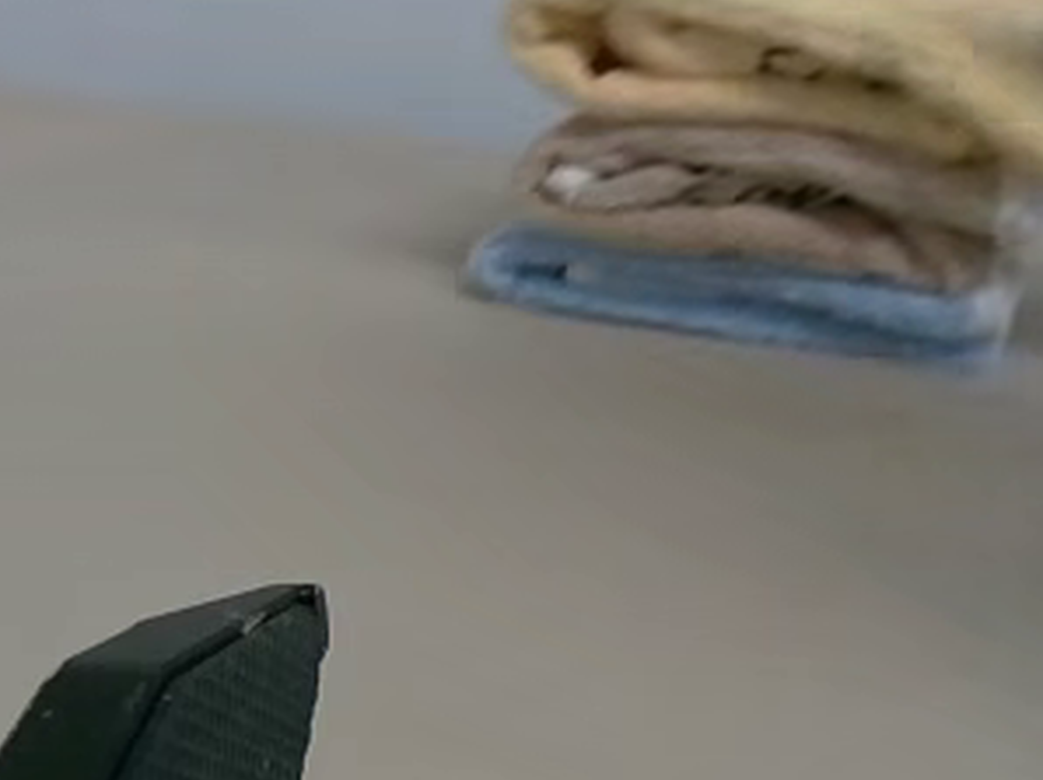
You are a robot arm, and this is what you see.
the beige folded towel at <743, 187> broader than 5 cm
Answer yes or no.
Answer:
no
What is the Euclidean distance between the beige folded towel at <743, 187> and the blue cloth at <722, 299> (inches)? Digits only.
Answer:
1.4
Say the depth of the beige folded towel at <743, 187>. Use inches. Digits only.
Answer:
15.5
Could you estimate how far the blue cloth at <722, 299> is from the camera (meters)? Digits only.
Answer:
0.410
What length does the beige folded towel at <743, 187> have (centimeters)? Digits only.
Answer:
14.3
